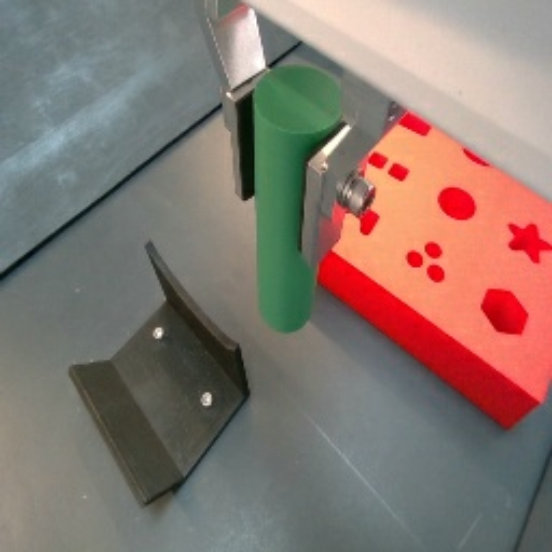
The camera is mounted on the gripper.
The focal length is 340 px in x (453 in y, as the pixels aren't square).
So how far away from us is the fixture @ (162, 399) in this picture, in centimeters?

Approximately 30.6 centimeters.

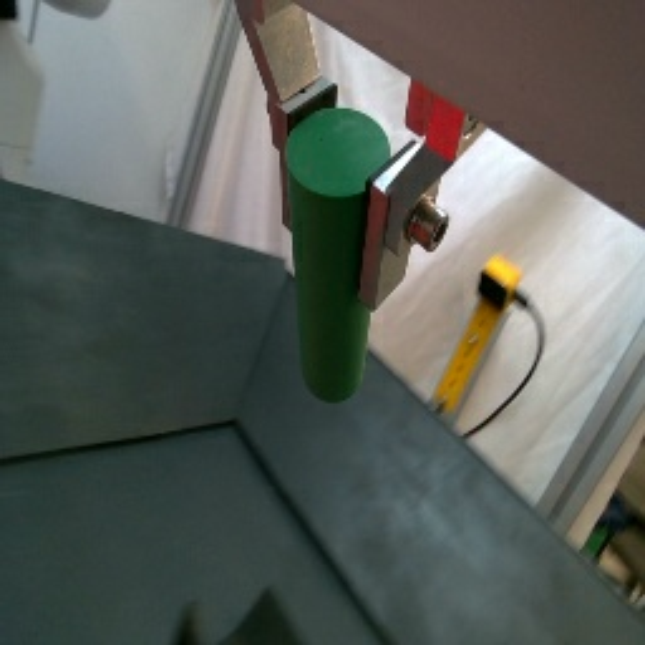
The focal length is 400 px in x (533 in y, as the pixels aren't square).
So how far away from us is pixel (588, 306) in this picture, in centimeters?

Approximately 52.0 centimeters.

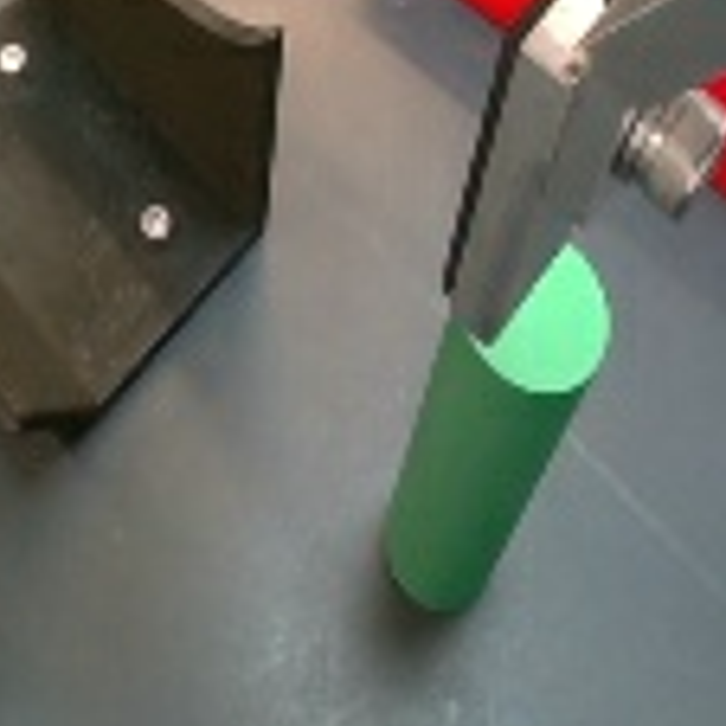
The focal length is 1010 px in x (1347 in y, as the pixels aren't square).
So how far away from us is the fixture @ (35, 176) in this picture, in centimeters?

Approximately 32.7 centimeters.

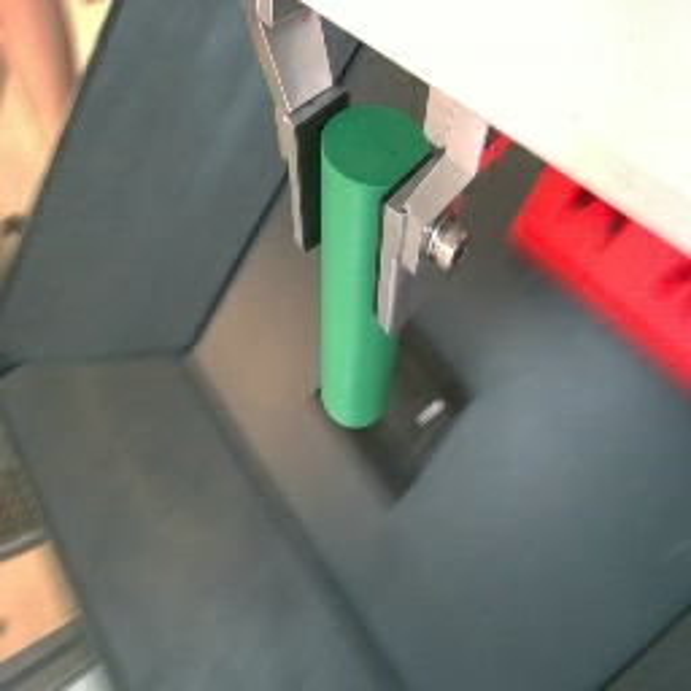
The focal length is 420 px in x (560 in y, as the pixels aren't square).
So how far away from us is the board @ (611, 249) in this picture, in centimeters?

Approximately 32.4 centimeters.

